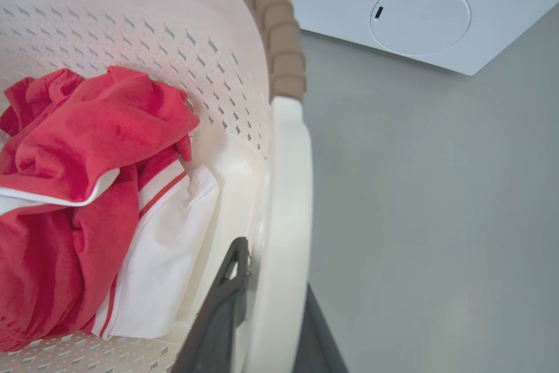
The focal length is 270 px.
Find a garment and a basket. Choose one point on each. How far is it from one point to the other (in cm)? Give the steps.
Garment: pixel (88, 190), depth ~ 13.8 cm
Basket: pixel (224, 53), depth ~ 12.7 cm
Difference across the image ~ 9.7 cm
Depth difference = 13.8 - 12.7 = 1.1 cm
Total distance = sqrt(difference across the image**2 + depth difference**2) = sqrt(9.7**2 + 1.1**2) = 9.8 cm
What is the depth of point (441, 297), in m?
0.21
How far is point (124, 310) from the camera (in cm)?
17.1
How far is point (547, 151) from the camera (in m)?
0.21
